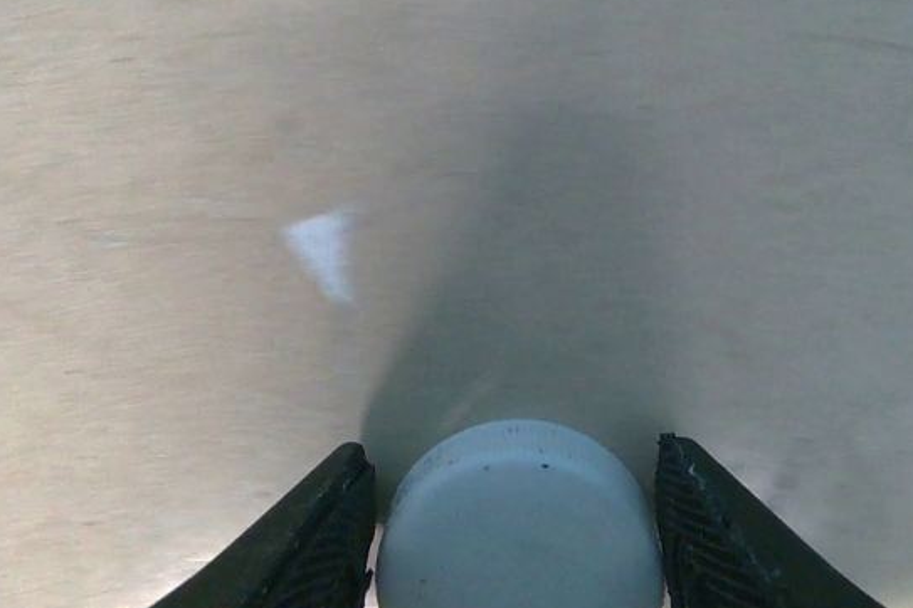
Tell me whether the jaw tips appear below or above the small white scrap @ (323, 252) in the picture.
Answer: Below.
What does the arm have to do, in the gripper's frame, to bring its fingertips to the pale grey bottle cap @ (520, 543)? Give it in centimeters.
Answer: Right: 0.1 centimeters, down: 0.1 centimeters, back: 1.1 centimeters.
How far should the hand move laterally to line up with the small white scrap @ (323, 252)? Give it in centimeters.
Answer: Left: 2.8 centimeters.
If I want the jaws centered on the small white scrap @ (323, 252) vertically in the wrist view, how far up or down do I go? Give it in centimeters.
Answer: Up: 2.9 centimeters.
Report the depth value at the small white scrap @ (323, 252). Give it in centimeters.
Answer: Around 9.6 centimeters.
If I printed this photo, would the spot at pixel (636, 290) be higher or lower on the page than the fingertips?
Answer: Higher.
